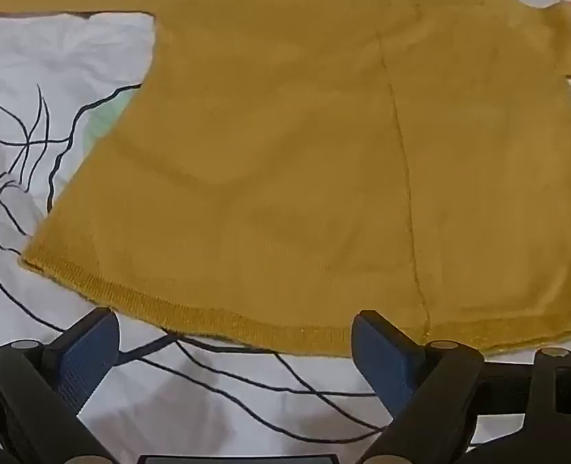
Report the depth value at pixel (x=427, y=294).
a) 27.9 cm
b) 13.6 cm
a)
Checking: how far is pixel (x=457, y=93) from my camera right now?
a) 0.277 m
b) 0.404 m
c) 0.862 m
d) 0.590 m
b)
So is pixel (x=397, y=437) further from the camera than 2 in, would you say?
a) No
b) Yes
b)
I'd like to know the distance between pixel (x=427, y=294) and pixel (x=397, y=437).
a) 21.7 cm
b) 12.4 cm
a)
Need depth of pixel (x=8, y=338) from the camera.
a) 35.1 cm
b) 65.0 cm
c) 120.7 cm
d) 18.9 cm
d)
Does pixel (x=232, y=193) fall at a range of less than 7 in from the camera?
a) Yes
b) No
b)
